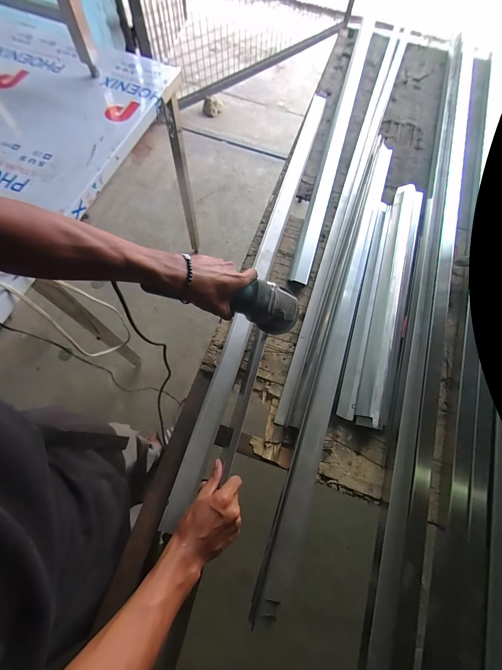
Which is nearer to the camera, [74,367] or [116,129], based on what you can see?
[116,129]

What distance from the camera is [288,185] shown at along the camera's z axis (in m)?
0.733

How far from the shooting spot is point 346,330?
0.581 m

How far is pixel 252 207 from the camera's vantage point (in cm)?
178.8

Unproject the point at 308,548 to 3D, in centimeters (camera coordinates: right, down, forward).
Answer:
(24.8, 91.8, 119.4)

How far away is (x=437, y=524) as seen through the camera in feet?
1.559

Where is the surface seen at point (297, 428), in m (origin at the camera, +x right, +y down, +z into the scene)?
(0.085, 0.171, 0.511)

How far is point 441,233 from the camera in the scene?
27.57 inches

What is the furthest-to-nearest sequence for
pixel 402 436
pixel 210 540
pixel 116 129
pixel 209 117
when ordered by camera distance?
pixel 209 117
pixel 116 129
pixel 402 436
pixel 210 540

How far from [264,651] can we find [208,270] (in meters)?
1.385

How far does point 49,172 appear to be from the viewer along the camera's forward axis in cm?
66.9

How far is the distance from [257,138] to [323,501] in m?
2.253

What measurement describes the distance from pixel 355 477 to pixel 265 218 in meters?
0.598

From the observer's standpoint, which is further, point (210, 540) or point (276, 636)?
point (276, 636)

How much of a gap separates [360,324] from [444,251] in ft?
1.051

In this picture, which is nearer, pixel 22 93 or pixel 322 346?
pixel 322 346

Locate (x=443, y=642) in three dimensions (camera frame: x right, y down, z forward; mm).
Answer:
(299, 477, 432)

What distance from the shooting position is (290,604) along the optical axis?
1.109 m

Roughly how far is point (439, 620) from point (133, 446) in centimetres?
61.8

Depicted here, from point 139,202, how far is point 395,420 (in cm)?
184.0

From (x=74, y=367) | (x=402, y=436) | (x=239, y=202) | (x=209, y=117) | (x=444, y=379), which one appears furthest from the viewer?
(x=209, y=117)

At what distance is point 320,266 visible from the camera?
2.129ft

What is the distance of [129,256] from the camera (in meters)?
0.351
